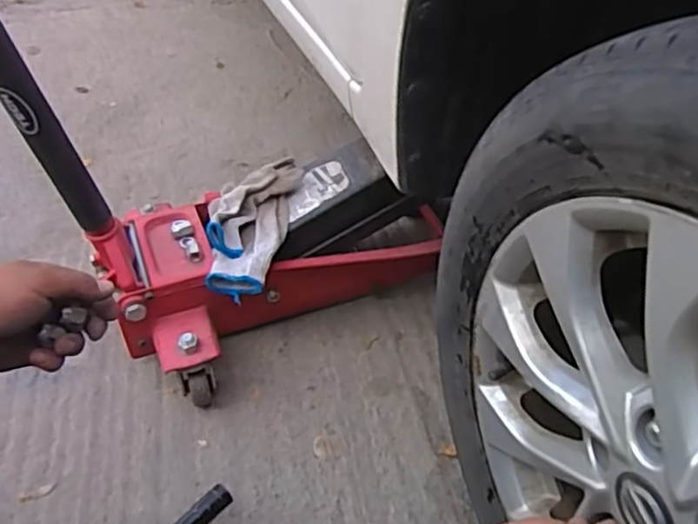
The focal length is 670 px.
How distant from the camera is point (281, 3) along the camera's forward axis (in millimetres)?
952

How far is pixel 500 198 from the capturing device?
0.529 metres

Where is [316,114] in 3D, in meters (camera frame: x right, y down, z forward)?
(-0.067, -0.306, 1.386)

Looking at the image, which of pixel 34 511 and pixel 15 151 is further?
pixel 15 151

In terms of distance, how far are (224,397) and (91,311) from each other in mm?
375

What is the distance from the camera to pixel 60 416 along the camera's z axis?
34.61 inches

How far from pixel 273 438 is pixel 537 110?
571 millimetres

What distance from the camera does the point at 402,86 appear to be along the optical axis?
61.4 centimetres

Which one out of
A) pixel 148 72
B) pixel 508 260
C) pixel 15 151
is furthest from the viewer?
pixel 148 72

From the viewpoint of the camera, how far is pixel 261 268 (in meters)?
0.850

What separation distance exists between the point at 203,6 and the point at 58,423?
1256 millimetres

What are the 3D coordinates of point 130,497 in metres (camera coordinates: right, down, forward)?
(-0.266, 0.286, 0.808)

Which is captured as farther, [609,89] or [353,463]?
[353,463]

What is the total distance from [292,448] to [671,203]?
60.6 centimetres

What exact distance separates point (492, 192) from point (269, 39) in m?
1.199

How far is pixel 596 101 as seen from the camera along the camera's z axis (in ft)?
1.315

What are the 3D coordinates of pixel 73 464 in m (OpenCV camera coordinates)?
(-0.347, 0.254, 0.833)

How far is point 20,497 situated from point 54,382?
6.55 inches

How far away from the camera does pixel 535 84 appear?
48.2 cm

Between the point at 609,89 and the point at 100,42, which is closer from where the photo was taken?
the point at 609,89

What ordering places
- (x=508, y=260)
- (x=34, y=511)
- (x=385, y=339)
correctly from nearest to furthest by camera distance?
(x=508, y=260) → (x=34, y=511) → (x=385, y=339)

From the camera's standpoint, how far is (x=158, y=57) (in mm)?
1544

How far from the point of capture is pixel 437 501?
82.1 cm
